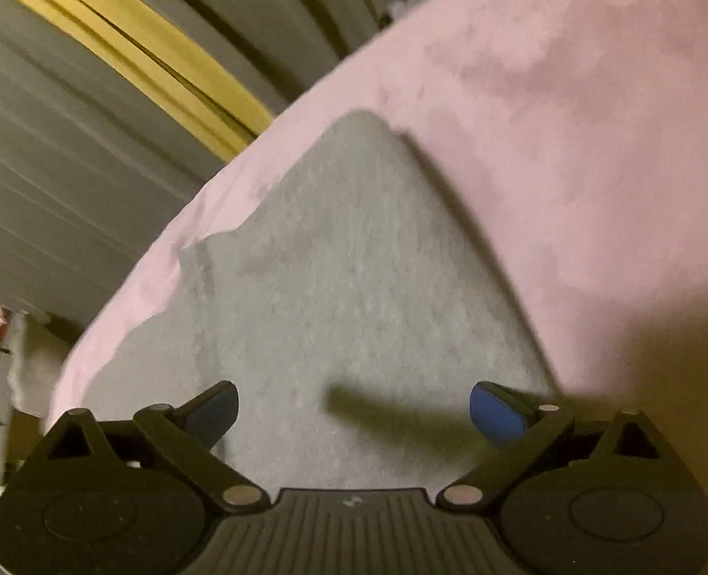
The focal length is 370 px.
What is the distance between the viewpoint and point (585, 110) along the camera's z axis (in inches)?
7.67

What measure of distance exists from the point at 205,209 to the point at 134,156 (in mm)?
968

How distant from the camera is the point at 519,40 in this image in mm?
258

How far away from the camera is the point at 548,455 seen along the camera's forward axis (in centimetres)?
6.9

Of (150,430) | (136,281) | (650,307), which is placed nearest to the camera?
(150,430)

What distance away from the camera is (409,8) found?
97.3cm

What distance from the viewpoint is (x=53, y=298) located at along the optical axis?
147.6 centimetres

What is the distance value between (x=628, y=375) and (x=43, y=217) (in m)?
1.81

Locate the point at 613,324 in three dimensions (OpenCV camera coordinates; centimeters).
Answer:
(12.1, 1.7, 14.4)

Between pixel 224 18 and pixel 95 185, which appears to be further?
pixel 95 185

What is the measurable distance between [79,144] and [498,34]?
1405 mm

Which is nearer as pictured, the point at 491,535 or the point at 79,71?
the point at 491,535

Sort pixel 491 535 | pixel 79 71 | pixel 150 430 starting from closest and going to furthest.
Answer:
pixel 491 535, pixel 150 430, pixel 79 71

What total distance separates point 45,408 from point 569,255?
2.06m

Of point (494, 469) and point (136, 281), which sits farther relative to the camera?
point (136, 281)

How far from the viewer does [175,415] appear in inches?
3.55

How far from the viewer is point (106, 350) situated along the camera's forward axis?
583 millimetres

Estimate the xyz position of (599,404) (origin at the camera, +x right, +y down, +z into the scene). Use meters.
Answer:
(0.108, 0.051, 0.134)

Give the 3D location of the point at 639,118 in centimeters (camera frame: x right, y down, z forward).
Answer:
(17.9, -10.8, 16.6)

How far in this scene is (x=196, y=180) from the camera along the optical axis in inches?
51.89

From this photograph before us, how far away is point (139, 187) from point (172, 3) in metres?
0.72

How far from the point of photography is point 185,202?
1.37m

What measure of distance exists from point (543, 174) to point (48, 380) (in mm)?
2008
